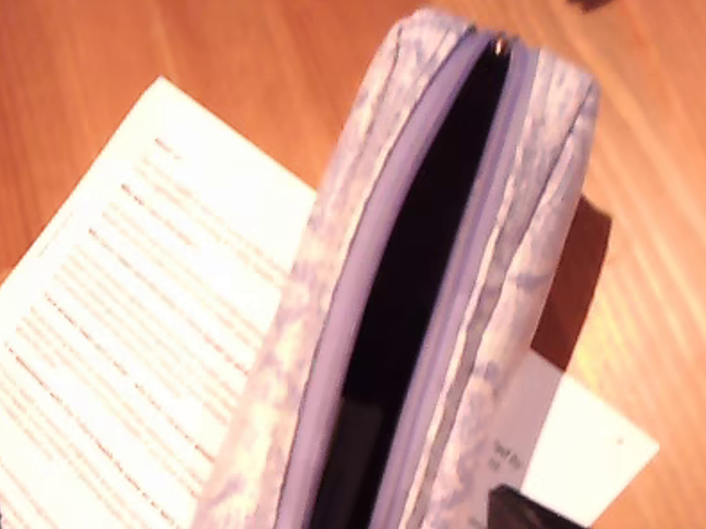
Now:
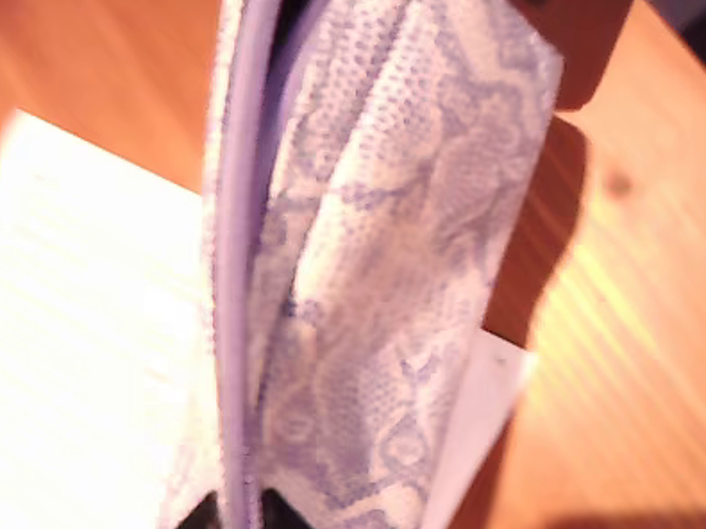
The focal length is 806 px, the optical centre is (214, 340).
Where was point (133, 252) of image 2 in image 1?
[251, 253]
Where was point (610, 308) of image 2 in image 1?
out of view
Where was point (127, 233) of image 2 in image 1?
[250, 231]
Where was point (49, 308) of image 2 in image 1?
[151, 287]
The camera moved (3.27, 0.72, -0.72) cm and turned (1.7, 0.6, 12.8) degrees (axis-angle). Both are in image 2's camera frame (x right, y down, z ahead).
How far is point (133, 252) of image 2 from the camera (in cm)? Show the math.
In image 1: (251, 253)
Lens distortion: small
Without the rotation = (251, 253) rotated by (-1.7, -0.6, -12.8) degrees = (225, 272)
Shift in x = 225 − 133 = 92 px
Pixels from centre = 225 − 214 = 11 px
Depth = (focal length × move right − pixels from centre × move ahead) / shift = (806 × 3.27 − 11 × (-0.72)) / 92 = (2635.62 − (-7.92)) / 92 = 2643.54 / 92 = 28.7 cm
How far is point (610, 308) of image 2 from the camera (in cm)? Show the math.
In image 1: out of view, so can't triangulate
Depth ≈ 22.2 cm
